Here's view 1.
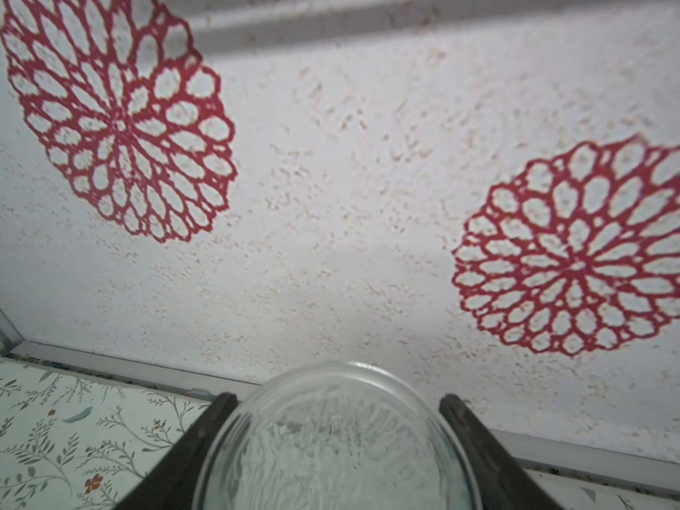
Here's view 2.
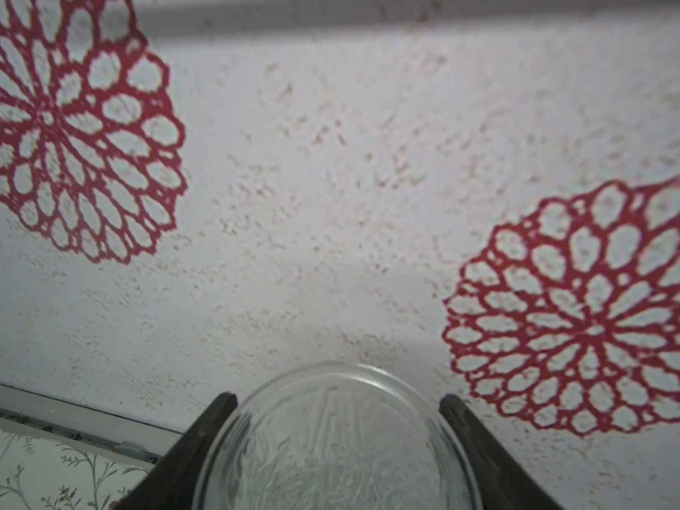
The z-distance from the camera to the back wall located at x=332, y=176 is 16.8 centimeters.
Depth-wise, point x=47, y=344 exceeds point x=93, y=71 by 13.3 centimeters.
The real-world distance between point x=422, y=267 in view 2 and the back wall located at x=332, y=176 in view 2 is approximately 7.7 centimeters.
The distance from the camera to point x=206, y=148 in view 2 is 17.7 centimeters.
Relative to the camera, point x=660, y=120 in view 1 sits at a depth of 16.0 centimeters.
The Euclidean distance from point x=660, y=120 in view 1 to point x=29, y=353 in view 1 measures 72.8 centimeters.
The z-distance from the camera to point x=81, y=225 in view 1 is 30.7 centimeters.
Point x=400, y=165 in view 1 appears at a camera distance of 20.4 centimeters.
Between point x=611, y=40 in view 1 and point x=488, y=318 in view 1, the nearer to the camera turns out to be point x=611, y=40 in view 1.
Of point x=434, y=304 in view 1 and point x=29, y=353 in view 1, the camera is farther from point x=29, y=353 in view 1.
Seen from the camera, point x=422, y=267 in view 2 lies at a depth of 18.0 centimeters.
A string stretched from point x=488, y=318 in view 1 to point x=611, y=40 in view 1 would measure 18.7 centimeters.
